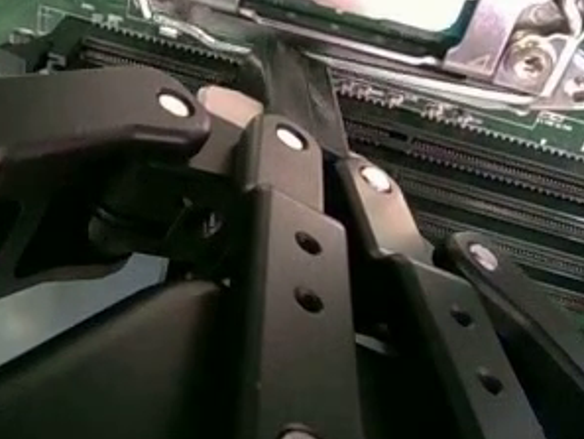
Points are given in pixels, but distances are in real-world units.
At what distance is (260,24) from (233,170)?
0.045 m

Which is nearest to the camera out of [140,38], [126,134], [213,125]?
[126,134]

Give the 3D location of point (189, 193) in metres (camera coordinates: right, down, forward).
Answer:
(-0.015, -0.004, 0.113)

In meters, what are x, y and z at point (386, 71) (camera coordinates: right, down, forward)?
(0.019, -0.030, 0.156)

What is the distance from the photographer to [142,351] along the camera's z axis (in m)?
0.079

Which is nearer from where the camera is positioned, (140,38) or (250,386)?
(250,386)

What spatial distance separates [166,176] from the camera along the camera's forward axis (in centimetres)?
11.0

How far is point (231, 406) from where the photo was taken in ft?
0.234

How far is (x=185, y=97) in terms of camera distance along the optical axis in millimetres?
116

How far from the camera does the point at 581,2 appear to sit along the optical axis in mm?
138

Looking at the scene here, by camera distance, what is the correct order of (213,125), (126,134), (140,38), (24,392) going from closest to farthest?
(24,392) → (126,134) → (213,125) → (140,38)

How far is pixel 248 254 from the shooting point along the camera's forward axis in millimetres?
91

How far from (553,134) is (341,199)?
60 millimetres

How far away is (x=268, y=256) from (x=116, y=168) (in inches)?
1.16

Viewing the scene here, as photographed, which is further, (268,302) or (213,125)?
(213,125)

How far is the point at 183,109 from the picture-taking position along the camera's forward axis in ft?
0.375

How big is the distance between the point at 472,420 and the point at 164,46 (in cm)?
10.7

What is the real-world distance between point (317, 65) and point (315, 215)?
0.059 meters

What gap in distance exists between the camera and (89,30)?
0.526ft

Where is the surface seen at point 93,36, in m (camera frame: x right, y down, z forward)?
(-0.042, -0.039, 0.159)

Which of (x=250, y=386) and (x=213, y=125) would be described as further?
(x=213, y=125)

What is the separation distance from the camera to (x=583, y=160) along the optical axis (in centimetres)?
16.5
